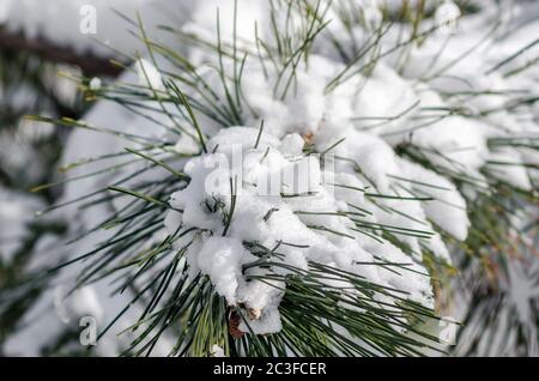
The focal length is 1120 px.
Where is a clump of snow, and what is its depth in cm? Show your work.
Position in the image: (272, 225)
Edges: (183, 189), (430, 292)
Span in the image = sqrt((430 - 183)**2 + (292 - 189)**2) = 268 px
Real span ~ 12.0 cm
Distance = focal length * real span / span in the image = 1120 * 12.0 / 268 = 50.1 cm
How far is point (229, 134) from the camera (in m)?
0.533
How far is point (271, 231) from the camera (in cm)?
49.3
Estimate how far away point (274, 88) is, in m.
0.572
